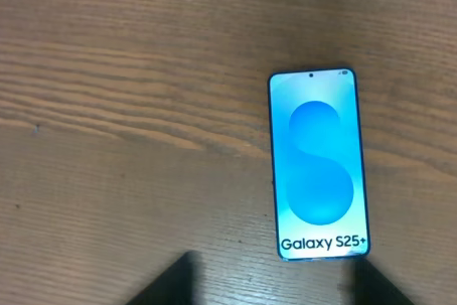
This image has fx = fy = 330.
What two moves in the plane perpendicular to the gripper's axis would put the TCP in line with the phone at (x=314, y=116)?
right: 34 mm / down: 22 mm
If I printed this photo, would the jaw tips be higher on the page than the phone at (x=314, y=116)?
no
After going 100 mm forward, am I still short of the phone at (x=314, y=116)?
yes
